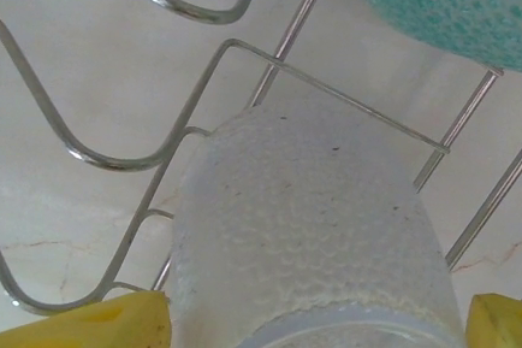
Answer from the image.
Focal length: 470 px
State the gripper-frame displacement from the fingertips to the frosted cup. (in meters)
Left by 0.001 m; up by 0.018 m; back by 0.004 m.
